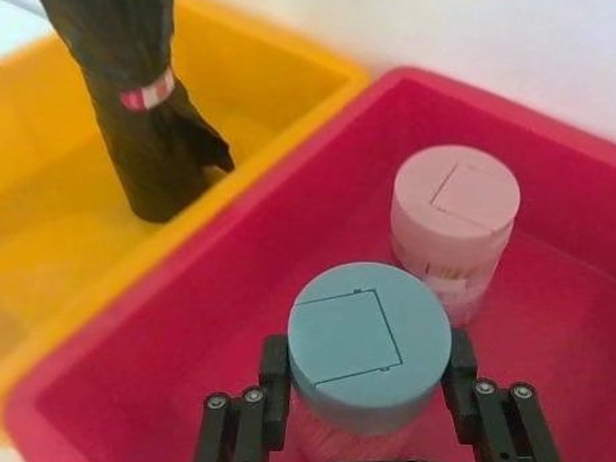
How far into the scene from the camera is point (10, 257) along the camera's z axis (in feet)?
0.976

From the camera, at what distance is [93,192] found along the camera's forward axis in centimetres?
32.6

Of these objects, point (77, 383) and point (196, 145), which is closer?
point (77, 383)

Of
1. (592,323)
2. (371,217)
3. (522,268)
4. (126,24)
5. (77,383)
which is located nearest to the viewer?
(77,383)

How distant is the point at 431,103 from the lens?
10.66 inches

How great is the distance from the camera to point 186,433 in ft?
0.745

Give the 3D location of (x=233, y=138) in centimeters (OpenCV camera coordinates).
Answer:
(-4.7, -5.9, 34.4)

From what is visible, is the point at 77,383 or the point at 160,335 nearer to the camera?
the point at 77,383

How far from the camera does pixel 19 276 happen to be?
289 millimetres

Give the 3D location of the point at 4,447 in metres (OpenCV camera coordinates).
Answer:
(-0.131, 0.094, 0.234)

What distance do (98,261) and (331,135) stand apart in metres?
0.145

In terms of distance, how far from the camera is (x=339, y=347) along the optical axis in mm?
157

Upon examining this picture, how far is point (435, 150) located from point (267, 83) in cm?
14.4

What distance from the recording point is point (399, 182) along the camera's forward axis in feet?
0.678

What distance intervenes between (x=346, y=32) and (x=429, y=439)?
0.723ft

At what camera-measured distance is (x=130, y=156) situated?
0.870ft

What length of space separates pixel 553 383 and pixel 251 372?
0.452ft
